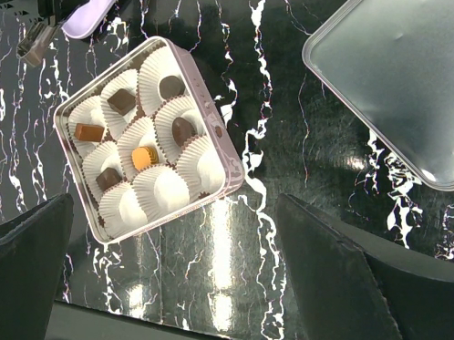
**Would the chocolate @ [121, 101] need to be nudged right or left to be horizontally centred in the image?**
right

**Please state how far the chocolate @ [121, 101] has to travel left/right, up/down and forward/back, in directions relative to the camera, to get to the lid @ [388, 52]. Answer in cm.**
right by 26.2 / up by 2.8 / back by 11.5

